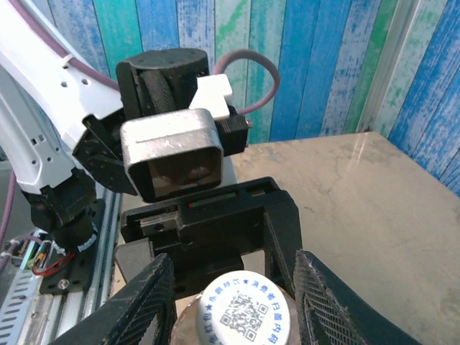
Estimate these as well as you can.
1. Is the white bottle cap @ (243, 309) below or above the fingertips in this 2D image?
below
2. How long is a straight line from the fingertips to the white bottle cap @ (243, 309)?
0.014 metres
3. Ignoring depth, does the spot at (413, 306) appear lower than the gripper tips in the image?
yes
